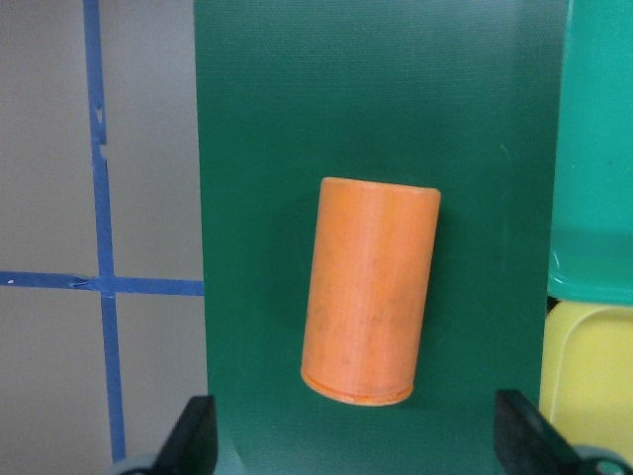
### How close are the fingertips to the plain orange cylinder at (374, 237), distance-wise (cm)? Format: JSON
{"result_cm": 5.8}

